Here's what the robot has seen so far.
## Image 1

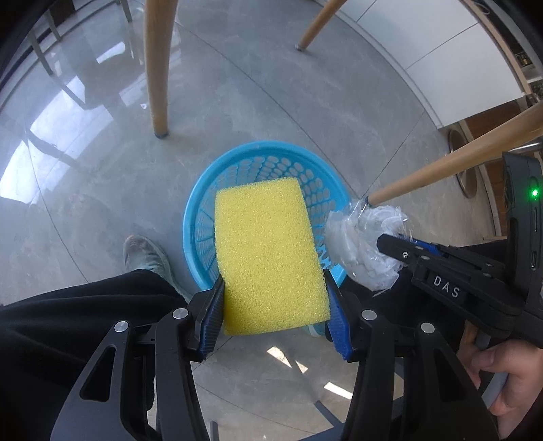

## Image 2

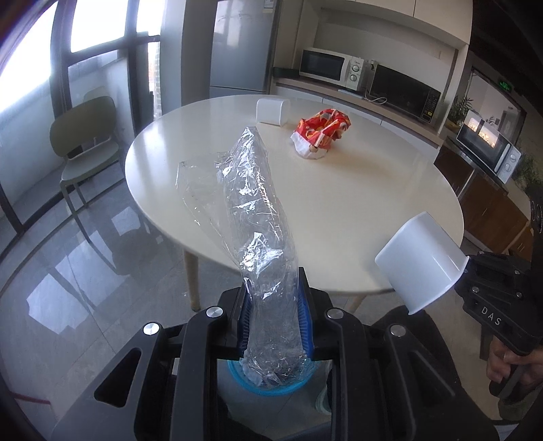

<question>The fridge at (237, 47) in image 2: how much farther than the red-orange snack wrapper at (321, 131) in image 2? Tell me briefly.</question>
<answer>73.8 centimetres farther.</answer>
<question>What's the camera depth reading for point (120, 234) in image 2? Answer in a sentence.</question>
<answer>The camera is 98.7 centimetres from point (120, 234) in image 2.</answer>
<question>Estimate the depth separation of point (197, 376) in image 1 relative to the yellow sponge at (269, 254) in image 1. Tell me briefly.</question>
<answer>By about 33.5 centimetres.</answer>
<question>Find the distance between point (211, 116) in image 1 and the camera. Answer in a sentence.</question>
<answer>It's roughly 50.1 centimetres from the lens.</answer>
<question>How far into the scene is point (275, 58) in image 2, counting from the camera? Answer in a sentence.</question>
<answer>I'd estimate 103.4 centimetres.</answer>
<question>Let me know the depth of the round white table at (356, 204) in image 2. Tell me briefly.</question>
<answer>Looks like 23.7 centimetres.</answer>
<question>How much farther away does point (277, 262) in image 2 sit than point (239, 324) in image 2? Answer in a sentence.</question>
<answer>Point (277, 262) in image 2 sits 3.9 centimetres further back.</answer>
